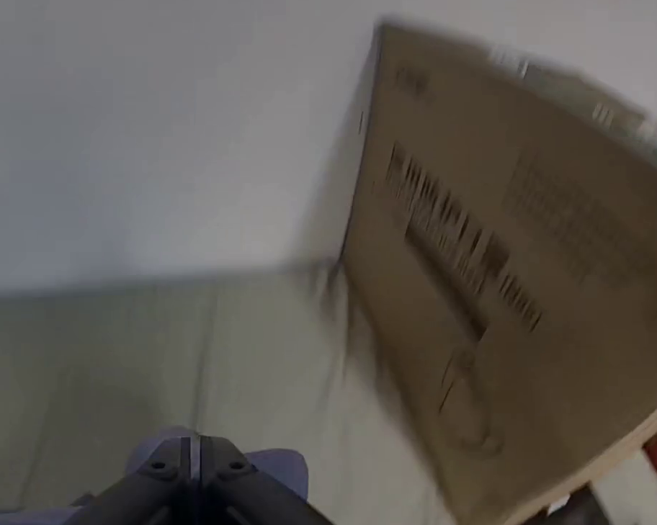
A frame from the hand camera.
From the camera's point of view, is the surface at (408, 274) or the surface at (547, 327) farther away? surface at (408, 274)
is the surface at (83, 413) nearer to camera compared to the surface at (534, 393)
(yes/no) no
I'd like to know how much farther the surface at (277, 245) is than the surface at (524, 434) from where the camera is. [inches] Just the number. 15.5
distance from the surface at (524, 434) to the surface at (534, 393)? [inches] Just the number. 2.0
